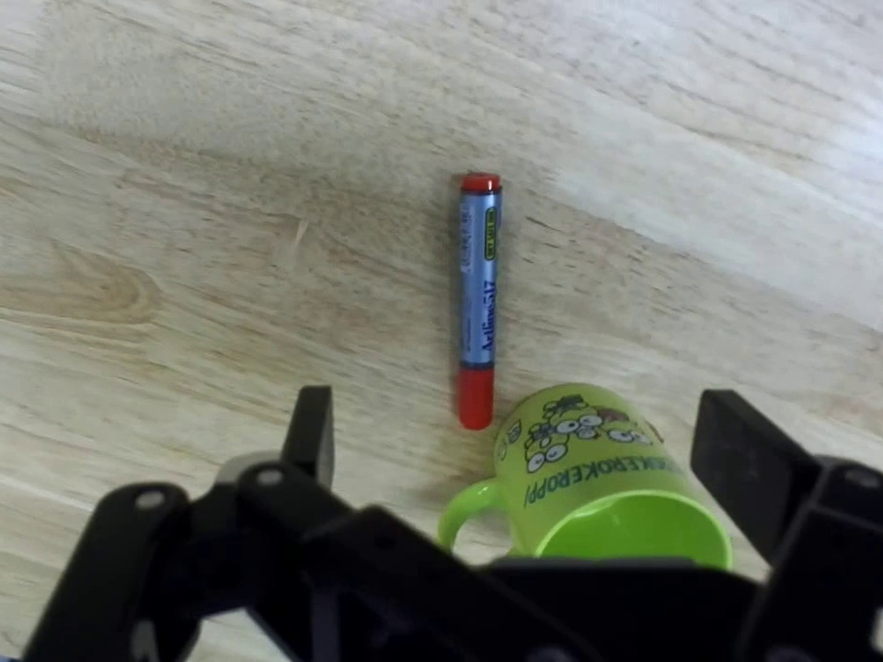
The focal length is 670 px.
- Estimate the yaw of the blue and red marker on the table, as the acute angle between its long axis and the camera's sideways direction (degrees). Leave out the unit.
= 90
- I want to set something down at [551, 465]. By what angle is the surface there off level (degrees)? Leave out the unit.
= 89
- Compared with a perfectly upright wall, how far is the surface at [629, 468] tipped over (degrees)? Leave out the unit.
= 1
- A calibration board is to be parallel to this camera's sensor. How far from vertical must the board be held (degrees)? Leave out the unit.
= 67
